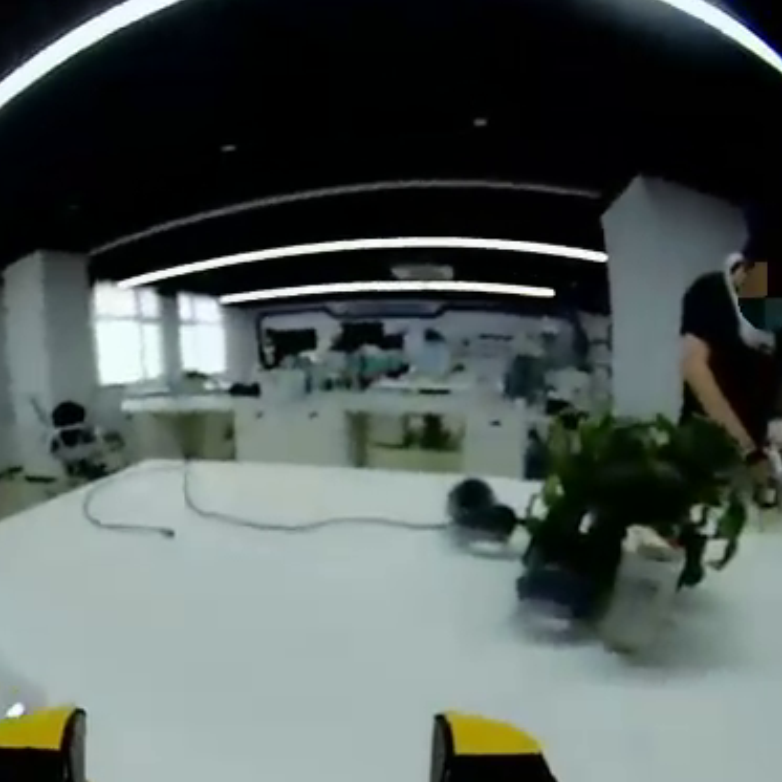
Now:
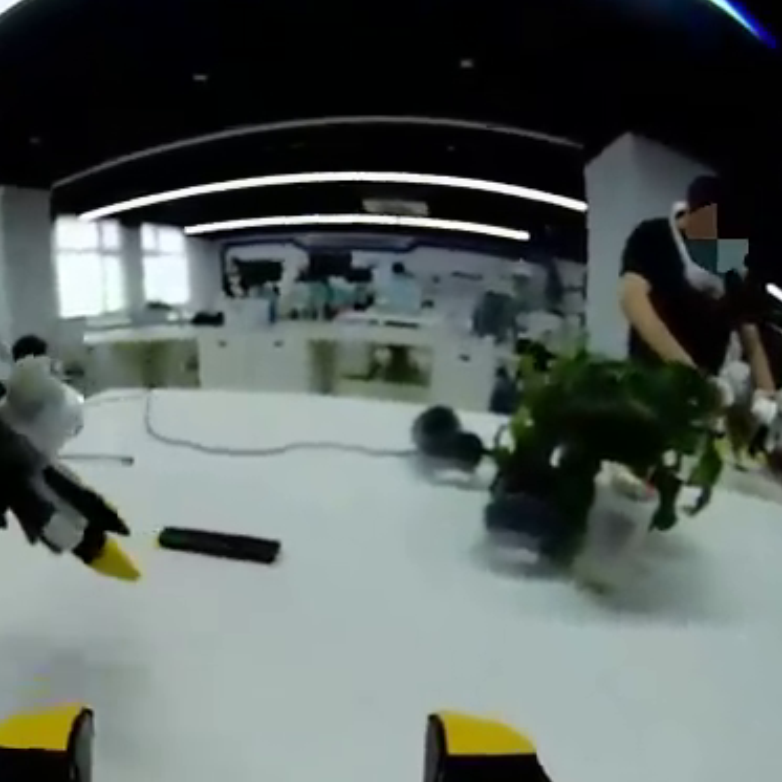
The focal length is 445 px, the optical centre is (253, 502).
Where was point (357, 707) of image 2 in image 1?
[390, 775]
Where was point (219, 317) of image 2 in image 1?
[255, 388]
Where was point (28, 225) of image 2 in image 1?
[67, 290]
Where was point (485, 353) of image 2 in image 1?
[516, 417]
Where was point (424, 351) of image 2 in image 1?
[456, 417]
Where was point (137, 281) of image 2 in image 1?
[174, 350]
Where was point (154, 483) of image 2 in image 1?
[195, 557]
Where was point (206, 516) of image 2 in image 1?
[243, 590]
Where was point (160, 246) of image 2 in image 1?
[196, 315]
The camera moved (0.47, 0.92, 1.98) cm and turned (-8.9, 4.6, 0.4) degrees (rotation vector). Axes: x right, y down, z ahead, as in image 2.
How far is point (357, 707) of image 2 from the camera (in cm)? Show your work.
In image 1: (390, 775)
Lens distortion: too large to triangulate
Depth ≈ 31.5 cm
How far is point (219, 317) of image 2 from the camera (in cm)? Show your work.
In image 1: (255, 388)
Lens distortion: too large to triangulate
Depth ≈ 306.7 cm
